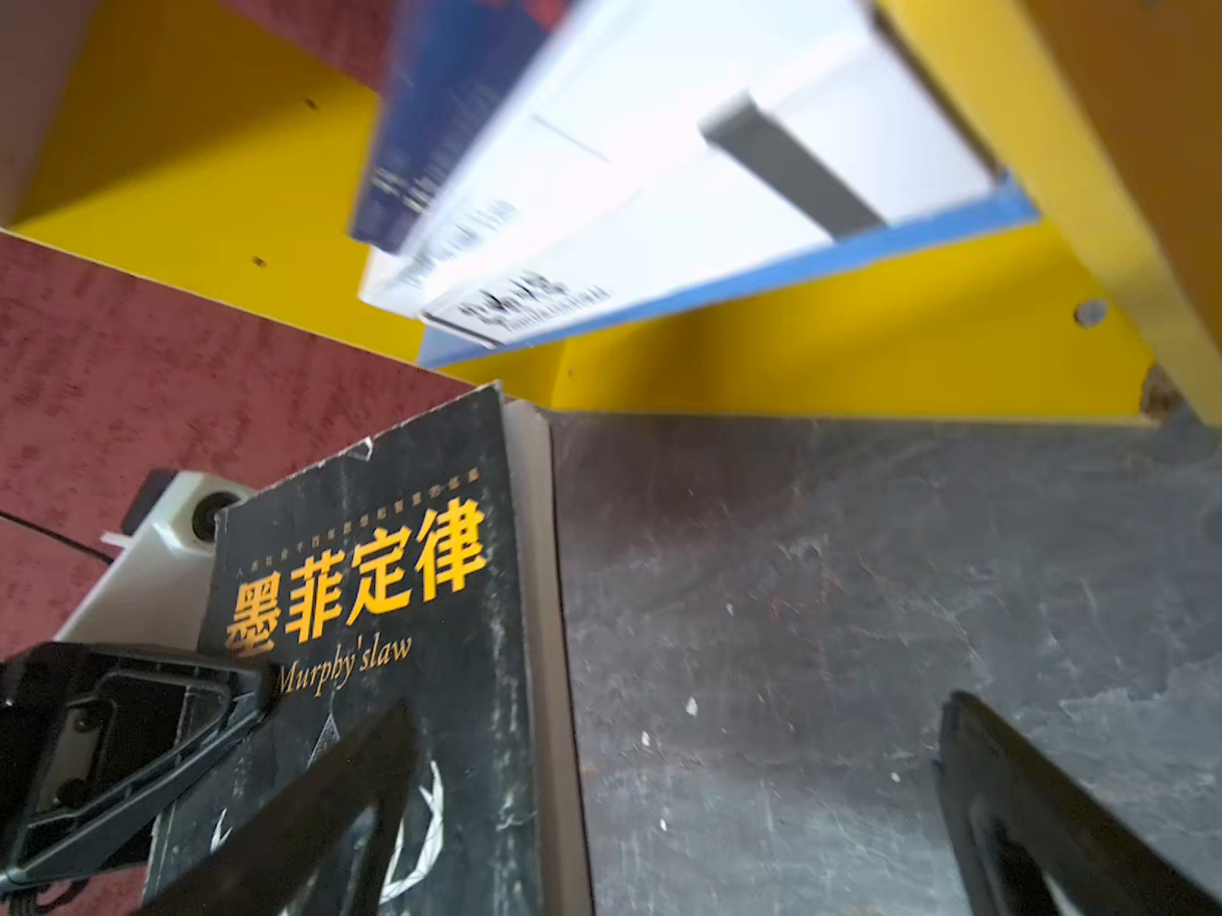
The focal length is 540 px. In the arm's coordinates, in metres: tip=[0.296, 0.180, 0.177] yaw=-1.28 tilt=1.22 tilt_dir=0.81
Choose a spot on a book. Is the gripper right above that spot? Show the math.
Book: pixel (383, 582)
Where the gripper would land: (1053, 725)
Gap right in the image ≈ -0.117 m
Gap up in the image ≈ 0.041 m
Image right, in the arm's axes = (cos(yaw), sin(yaw)) = (cos(-1.28), sin(-1.28)) = (0.287, -0.958)
Image up, in the arm's axes = (-sin(yaw), cos(yaw)) = (0.958, 0.287)
Move = gap right · image right + gap up · image up = -0.117 · (0.287, -0.958) + 0.041 · (0.958, 0.287) = (0.006, 0.124) m
Goal = tip + move = (0.296, 0.180) + (0.006, 0.124) = (0.302, 0.304) m
Distance to move = √(0.006² + 0.124²) = 0.124 m
Lined up (within 0.02 m)? 0.124 ≥ 0.02, so no
